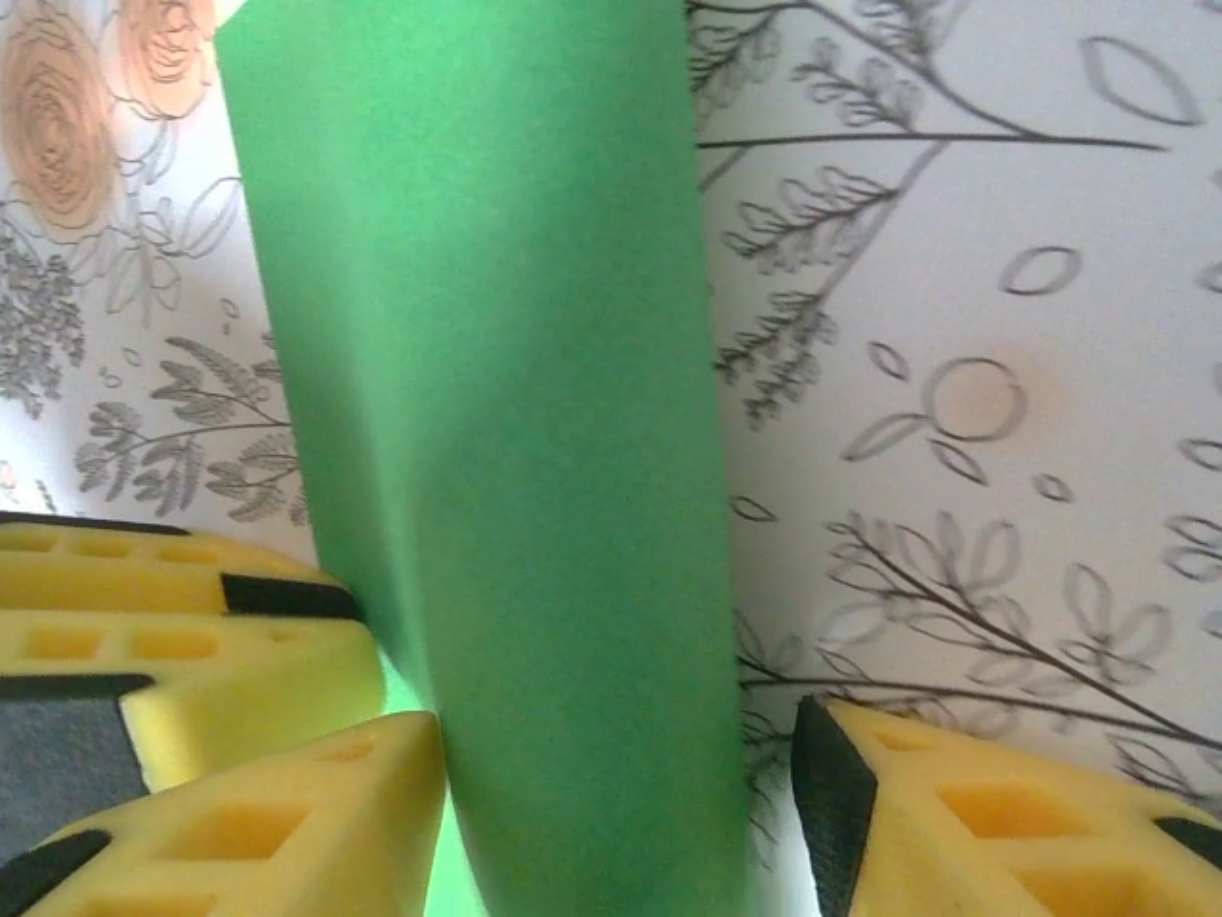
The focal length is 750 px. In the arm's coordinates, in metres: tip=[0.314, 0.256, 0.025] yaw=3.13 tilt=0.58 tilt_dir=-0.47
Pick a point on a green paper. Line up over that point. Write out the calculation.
Green paper: at (468, 170)
Going straight down, the gripper lands at: (626, 742)
Offset right in the image ≈ -0.010 m
Offset up in the image ≈ 0.067 m
Image right, in the arm's axes = (cos(yaw), sin(yaw)) = (cos(3.13), sin(3.13)) = (-1.000, 0.012)
Image up, in the arm's axes = (-sin(yaw), cos(yaw)) = (-0.012, -1.000)
Move = offset right × image right + offset up × image up = -0.010 × (-1.000, 0.012) + 0.067 × (-0.012, -1.000) = (0.009, -0.067) m
New position = tip + move = (0.314, 0.256) + (0.009, -0.067) = (0.323, 0.189) m
Length of the move = √(0.009² + (-0.067)²) = 0.068 m
Lined up before the move (within 0.02 m)? 0.068 ≥ 0.02, so no
